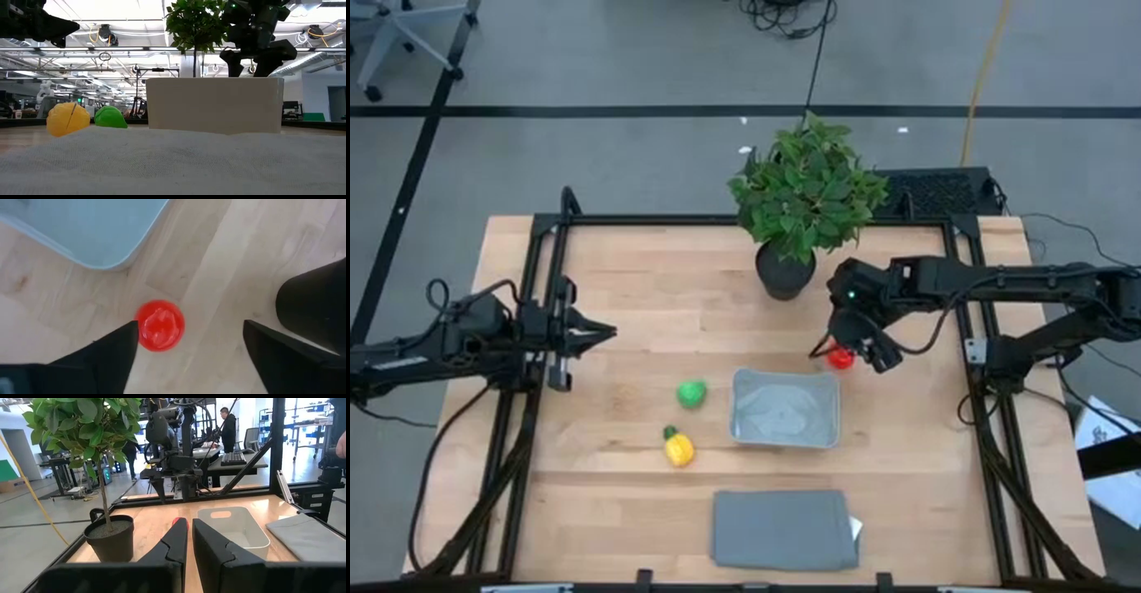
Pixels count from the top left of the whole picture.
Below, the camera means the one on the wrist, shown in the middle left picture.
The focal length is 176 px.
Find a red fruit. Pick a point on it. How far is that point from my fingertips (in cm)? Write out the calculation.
Where the fingertips would meet: pixel (190, 327), depth ≈ 10.9 cm
Red fruit: pixel (159, 325), depth ≈ 16.7 cm
Forward = object depth - fingertip depth = 16.7 - 10.9 = 5.8 cm
Right of the fingertips ≈ -2.4 cm
Down from the fingertips ≈ 0.8 cm
Total distance = √(forward² + right² + down²) = √(5.8² + (-2.4)² + 0.8²) = 6.3 cm
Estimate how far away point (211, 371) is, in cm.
21.0
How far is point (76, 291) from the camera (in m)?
0.187
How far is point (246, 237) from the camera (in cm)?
21.7
